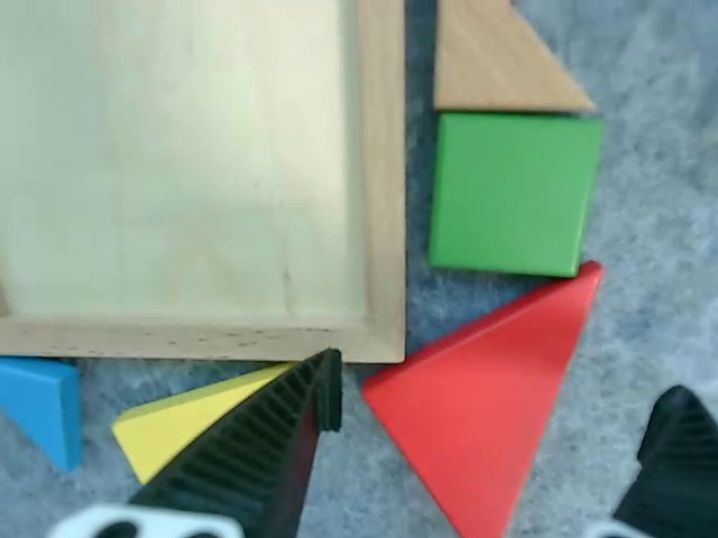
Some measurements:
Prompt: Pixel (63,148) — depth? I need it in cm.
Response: 12.6 centimetres

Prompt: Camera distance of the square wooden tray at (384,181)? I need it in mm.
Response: 117 millimetres

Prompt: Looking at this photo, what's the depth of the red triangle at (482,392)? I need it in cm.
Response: 13.0 centimetres

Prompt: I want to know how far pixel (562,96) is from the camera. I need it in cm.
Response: 10.9 centimetres

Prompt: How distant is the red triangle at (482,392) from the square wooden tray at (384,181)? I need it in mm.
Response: 60 millimetres

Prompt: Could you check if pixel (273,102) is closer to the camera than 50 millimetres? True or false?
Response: false

